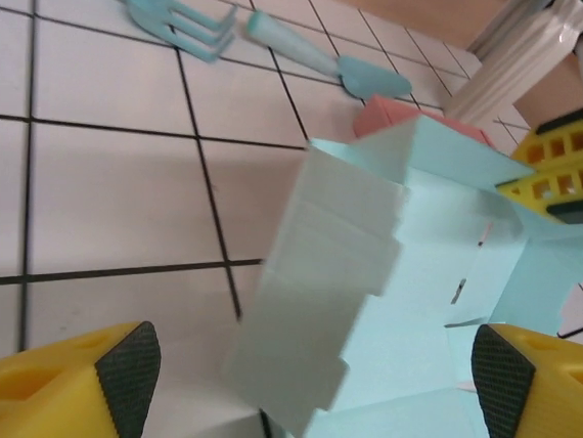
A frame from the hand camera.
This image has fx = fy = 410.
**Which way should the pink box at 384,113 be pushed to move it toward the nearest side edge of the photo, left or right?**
right

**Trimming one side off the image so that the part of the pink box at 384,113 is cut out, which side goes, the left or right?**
right

